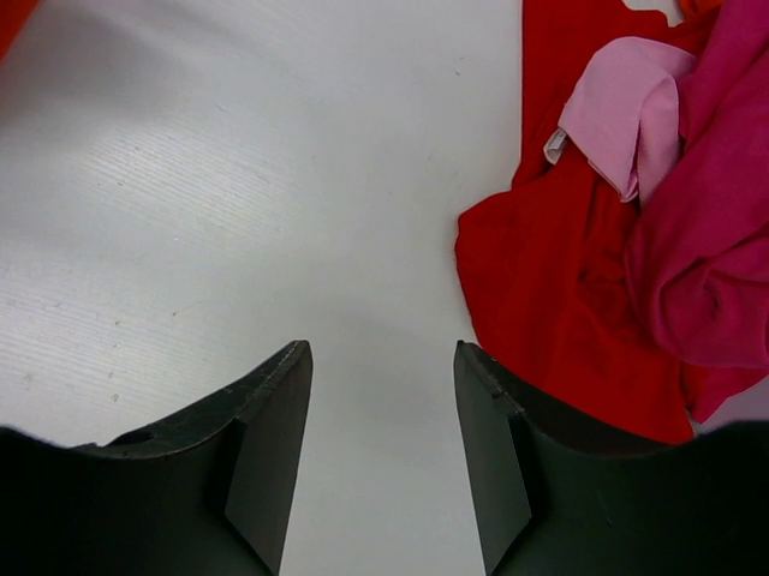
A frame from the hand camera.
1. Is the pale pink cloth @ (620, 113) sitting left or right of the fingertips? Return JSON.
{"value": "right"}
2. From the tips of the fingers, how far forward along the approach axis is the pale pink cloth @ (620, 113)? Answer in millimetres. Return JSON.
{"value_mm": 197}
